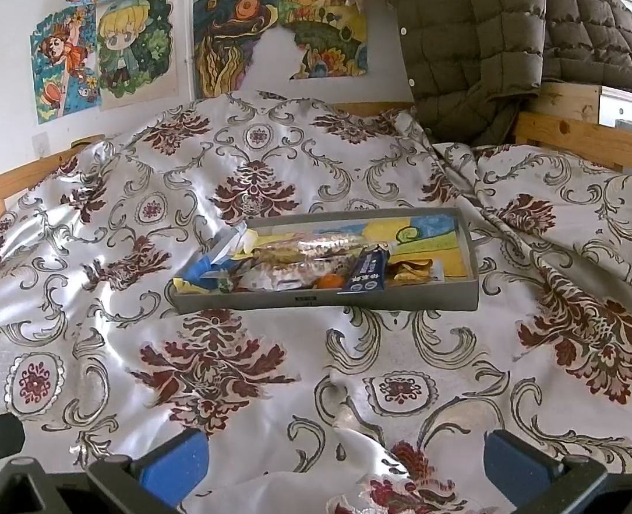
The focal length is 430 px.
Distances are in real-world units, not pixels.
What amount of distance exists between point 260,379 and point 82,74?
1298 millimetres

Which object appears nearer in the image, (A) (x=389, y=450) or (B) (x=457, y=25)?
(A) (x=389, y=450)

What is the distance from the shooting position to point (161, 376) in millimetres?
384

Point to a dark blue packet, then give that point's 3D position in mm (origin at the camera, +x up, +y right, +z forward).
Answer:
(368, 276), at (-20, 55, 452)

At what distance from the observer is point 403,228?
658 mm

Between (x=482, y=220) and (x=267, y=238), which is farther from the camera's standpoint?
(x=267, y=238)

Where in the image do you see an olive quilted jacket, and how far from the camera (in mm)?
(476, 23), 814 mm

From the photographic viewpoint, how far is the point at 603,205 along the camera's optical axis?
47.6cm

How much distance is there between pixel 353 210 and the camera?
0.703 metres

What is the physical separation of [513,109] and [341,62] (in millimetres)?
635

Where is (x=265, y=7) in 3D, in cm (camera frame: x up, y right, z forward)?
(78.2, -16.6, 118.0)

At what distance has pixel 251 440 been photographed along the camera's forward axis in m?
0.308

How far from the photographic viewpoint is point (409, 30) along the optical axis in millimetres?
976

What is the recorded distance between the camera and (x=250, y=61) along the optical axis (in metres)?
1.240

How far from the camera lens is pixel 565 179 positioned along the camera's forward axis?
0.591 meters

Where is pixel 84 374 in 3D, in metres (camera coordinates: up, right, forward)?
(-0.103, -0.224, 0.362)

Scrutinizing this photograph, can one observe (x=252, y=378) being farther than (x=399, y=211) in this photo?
No

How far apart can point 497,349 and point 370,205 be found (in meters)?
0.452

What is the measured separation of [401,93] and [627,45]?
2.392ft
